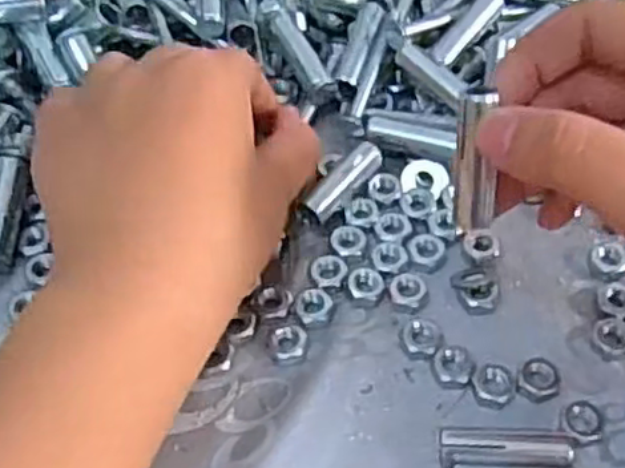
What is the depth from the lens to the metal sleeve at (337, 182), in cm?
32.3
